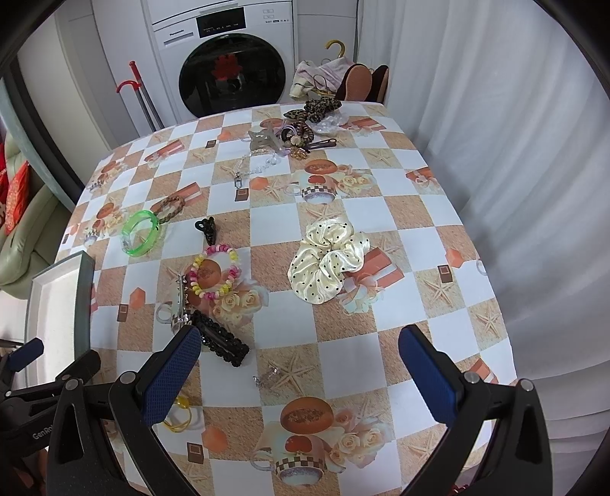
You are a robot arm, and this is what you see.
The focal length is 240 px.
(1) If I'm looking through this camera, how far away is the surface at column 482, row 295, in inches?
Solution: 9.7 inches.
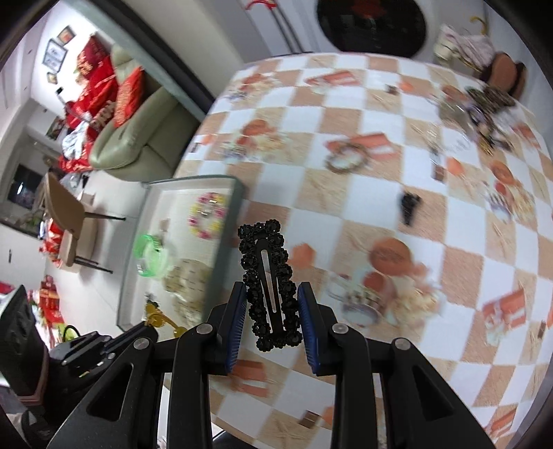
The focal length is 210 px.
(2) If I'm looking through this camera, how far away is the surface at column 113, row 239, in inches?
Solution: 56.9 inches.
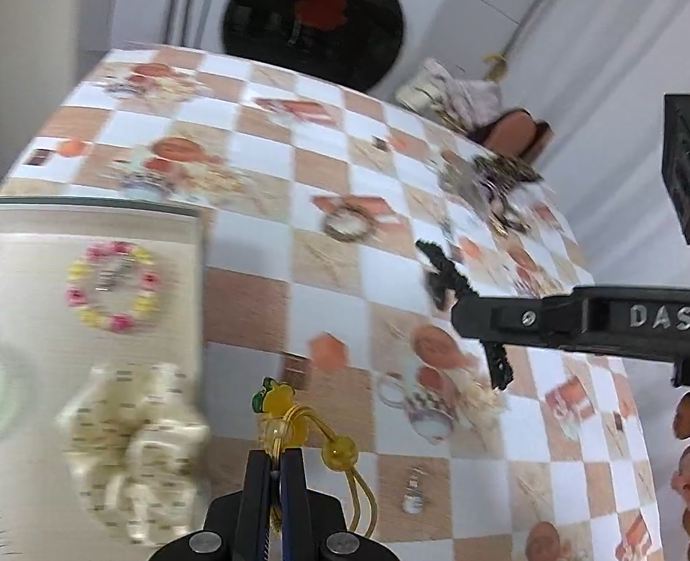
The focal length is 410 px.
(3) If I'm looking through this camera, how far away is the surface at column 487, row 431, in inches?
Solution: 13.1 inches.
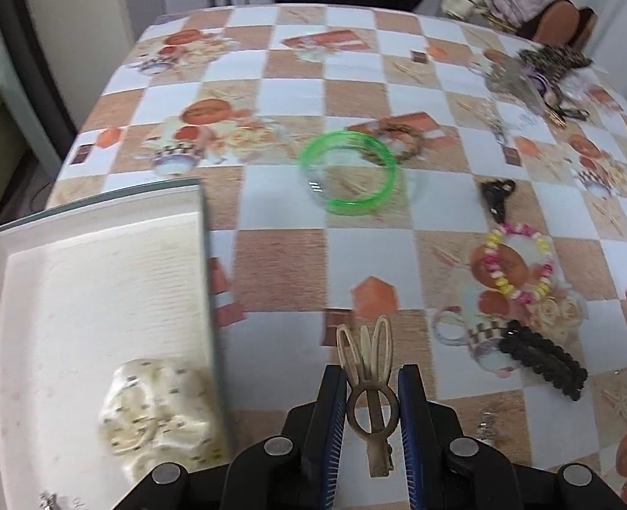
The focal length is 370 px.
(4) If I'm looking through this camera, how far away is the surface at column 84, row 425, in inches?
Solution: 7.5 inches.
